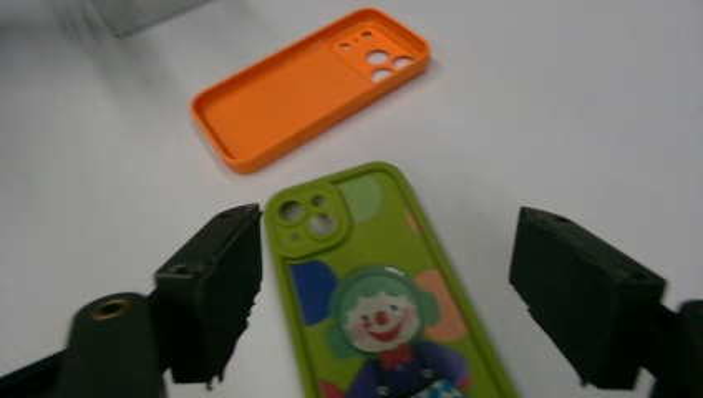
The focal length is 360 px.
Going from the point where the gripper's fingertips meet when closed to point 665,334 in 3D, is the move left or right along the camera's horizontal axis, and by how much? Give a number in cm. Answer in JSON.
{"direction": "right", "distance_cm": 4.7}

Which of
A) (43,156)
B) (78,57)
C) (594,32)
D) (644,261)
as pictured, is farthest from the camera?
(78,57)

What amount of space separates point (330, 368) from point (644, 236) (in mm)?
158

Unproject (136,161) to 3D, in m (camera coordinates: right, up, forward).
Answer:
(-0.133, 0.023, 0.222)

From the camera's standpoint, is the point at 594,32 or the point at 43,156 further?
the point at 594,32

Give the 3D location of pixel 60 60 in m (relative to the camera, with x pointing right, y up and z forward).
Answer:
(-0.232, 0.110, 0.286)

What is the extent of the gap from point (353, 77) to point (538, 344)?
187 millimetres

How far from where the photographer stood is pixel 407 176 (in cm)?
20.0

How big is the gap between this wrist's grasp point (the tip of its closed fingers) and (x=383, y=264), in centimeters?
5.5

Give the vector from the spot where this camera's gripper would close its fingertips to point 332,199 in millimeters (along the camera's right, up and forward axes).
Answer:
(-18, 6, 69)

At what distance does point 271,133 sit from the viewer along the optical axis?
8.76 inches

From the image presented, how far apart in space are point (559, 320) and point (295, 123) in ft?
0.60

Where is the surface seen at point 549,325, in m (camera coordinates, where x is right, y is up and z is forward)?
(0.046, -0.030, 0.084)

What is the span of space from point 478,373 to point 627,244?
99 millimetres

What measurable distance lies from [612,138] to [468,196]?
0.307 feet

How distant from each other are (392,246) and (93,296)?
149 mm

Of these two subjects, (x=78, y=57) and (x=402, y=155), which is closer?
(x=402, y=155)

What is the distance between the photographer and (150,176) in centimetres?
21.5

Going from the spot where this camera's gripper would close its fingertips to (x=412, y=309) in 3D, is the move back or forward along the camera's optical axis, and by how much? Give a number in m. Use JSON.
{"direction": "forward", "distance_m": 0.038}

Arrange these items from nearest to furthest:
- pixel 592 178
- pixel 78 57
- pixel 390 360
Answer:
pixel 390 360 < pixel 592 178 < pixel 78 57

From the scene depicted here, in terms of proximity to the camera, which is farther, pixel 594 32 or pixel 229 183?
pixel 594 32

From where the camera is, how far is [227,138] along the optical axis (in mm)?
224

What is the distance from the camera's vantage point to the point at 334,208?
179 millimetres

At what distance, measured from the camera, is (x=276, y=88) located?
0.800 feet

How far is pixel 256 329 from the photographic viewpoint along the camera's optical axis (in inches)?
6.39

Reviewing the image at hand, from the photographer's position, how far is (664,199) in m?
0.18

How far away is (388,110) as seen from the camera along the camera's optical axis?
0.23 metres
